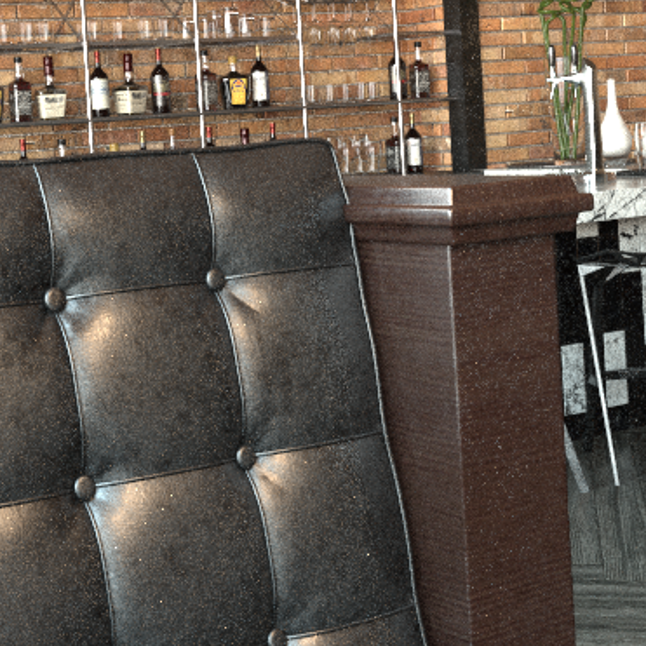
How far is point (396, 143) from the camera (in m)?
7.538
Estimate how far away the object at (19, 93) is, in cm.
658.2
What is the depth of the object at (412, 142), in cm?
765.3
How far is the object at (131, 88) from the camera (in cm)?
683.1
